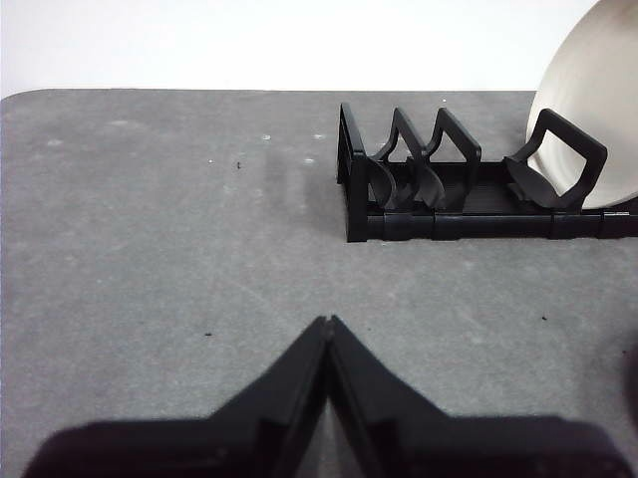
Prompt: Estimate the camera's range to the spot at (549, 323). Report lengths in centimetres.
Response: roughly 30.0 cm

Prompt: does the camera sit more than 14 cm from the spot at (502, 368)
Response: yes

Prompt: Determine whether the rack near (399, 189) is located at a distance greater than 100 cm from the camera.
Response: no

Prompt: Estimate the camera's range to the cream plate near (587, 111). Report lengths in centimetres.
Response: roughly 42.6 cm

